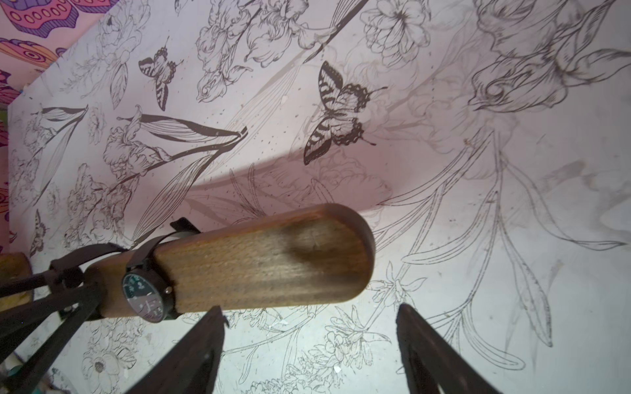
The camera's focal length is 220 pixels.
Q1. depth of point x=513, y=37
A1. 155 millimetres or so.

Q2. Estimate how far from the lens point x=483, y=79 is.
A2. Close to 161 millimetres.

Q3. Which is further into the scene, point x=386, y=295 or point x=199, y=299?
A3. Point x=386, y=295 is more distant.

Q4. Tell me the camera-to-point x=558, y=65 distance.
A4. The camera is 145 millimetres from point x=558, y=65.

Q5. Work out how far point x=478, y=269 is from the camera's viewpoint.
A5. Its depth is about 157 millimetres.

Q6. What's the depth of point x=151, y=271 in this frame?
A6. About 153 millimetres from the camera.

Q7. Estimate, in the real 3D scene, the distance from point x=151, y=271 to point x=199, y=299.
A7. It comes to 40 millimetres.

